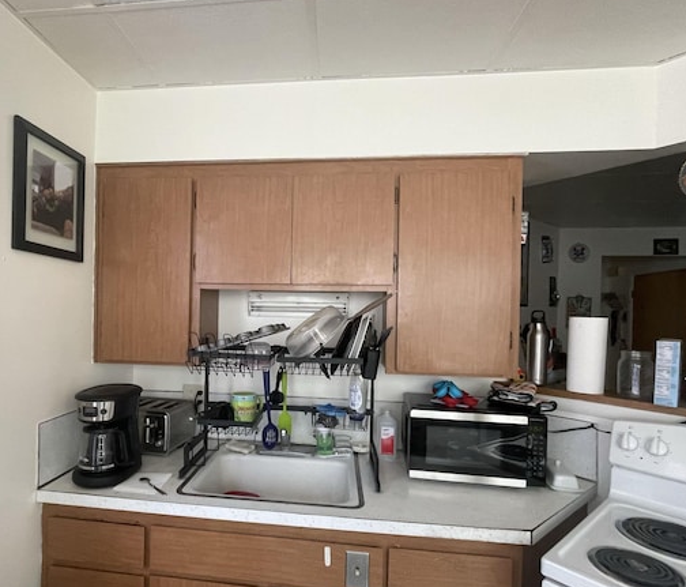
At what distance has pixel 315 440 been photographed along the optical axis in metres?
1.66

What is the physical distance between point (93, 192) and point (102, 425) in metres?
0.99

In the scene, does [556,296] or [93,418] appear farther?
[556,296]

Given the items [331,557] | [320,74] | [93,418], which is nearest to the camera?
[331,557]

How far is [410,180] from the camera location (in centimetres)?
151

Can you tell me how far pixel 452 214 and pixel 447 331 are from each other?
48 cm

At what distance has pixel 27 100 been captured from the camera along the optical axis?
1312 millimetres

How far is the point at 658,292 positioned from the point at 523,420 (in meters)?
3.50

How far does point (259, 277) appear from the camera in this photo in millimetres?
1531

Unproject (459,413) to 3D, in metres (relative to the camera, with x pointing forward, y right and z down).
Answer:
(1.33, 0.45, 0.46)

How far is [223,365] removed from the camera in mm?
1573

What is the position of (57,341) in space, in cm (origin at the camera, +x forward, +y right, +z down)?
(140, -111, 19)

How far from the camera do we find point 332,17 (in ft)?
4.06

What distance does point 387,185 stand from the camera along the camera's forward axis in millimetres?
1518

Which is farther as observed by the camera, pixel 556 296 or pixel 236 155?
pixel 556 296

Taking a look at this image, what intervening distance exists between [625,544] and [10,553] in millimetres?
1935

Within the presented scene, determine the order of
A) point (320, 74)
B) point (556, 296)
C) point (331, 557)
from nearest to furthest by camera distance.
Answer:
1. point (331, 557)
2. point (320, 74)
3. point (556, 296)

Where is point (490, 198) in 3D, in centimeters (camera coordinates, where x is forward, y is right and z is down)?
(148, 60, -38)

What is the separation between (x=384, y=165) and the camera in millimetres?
1529

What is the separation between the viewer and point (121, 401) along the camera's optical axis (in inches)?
52.8

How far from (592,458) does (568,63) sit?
1544 mm

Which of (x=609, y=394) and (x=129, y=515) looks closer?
(x=129, y=515)

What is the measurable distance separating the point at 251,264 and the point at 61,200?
74 cm
